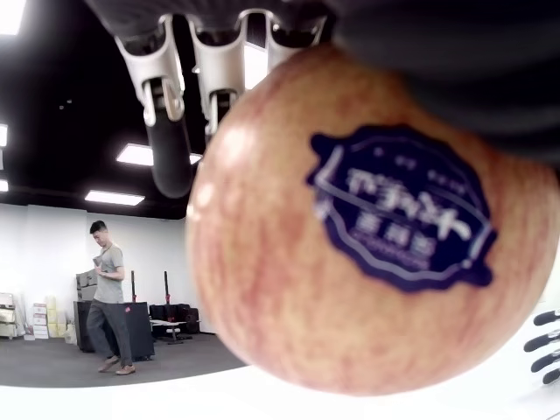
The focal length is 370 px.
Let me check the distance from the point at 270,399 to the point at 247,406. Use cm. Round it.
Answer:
4 cm
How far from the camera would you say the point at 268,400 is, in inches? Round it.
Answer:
17 in
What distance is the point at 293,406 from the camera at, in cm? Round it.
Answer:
41 cm
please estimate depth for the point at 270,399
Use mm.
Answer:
443 mm
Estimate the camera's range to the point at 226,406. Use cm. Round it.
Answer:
42 cm
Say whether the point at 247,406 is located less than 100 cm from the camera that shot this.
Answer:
yes
